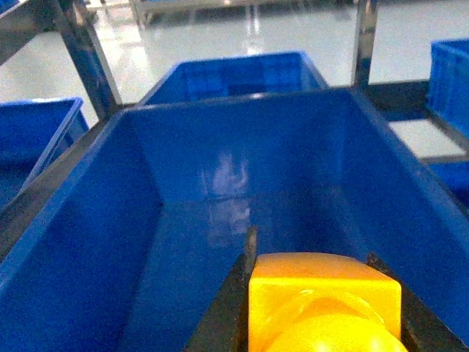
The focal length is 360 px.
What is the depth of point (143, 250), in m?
0.507
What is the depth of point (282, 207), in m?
0.577
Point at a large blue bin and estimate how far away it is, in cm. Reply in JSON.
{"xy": [286, 72], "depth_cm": 93.1}
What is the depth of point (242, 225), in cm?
55.4
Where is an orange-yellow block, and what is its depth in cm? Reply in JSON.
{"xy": [325, 312], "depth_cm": 7.0}
